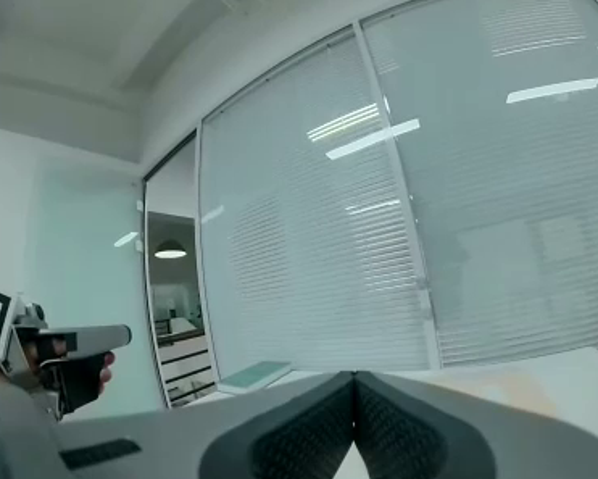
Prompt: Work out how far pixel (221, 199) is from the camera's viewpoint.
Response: 131.4 centimetres or so.

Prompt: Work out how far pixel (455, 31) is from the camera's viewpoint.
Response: 67.2 centimetres or so.

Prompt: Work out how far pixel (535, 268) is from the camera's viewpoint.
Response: 49.4 centimetres or so.

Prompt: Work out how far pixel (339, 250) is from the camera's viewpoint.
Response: 88.7 centimetres or so.

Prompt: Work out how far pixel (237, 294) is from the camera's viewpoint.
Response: 117.1 centimetres or so.

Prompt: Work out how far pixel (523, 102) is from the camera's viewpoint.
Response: 52.9 centimetres or so.

